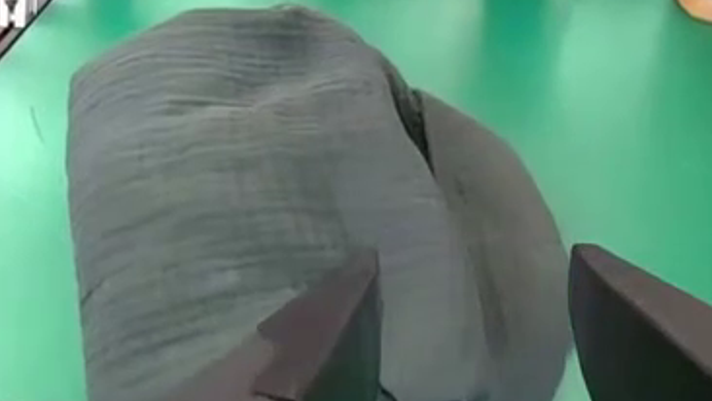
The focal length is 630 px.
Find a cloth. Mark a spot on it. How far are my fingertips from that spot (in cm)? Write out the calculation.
Where the fingertips would meet: pixel (470, 285), depth: about 10.9 cm
Cloth: pixel (263, 158), depth: about 24.3 cm
Forward = object depth - fingertip depth = 24.3 - 10.9 = 13.4 cm
Right of the fingertips: about -6.6 cm
Down from the fingertips: about -2.6 cm
Distance = sqrt(forward^2 + right^2 + down^2) = sqrt(13.4^2 + (-6.6)^2 + (-2.6)^2) = 15.2 cm
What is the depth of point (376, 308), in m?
0.093
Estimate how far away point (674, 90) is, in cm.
38.7
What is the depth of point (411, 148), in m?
0.249
